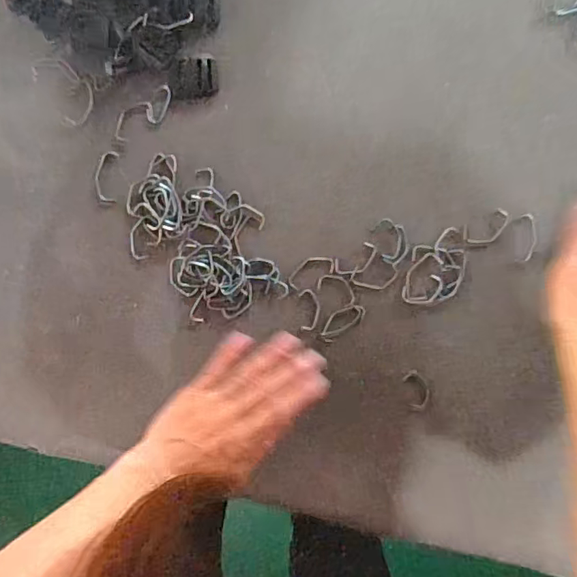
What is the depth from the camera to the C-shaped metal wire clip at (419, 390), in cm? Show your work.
Edges: (411, 370), (423, 411)
Physical size across the view ≈ 3.5 cm
Size in pixels = √((423 - 411)² + (411 - 370)²) = 43 px
Focal length ≈ 520 px
Distance = focal length · physical size / size in pixels = 520 · 3.5 / 43 = 42.3 cm
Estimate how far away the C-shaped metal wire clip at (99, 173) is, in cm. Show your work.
Edges: (108, 150), (105, 205)
Physical size across the view ≈ 4.2 cm
Size in pixels = √((108 - 105)² + (205 - 150)²) = 55 px
Distance = focal length · physical size / size in pixels = 520 · 4.2 / 55 = 39.7 cm
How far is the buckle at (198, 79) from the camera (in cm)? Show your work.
Edges: (173, 88), (219, 88)
Physical size across the view ≈ 3.5 cm
Size in pixels = 219 - 173 = 46 px
Distance = focal length · physical size / size in pixels = 520 · 3.5 / 46 = 39.6 cm
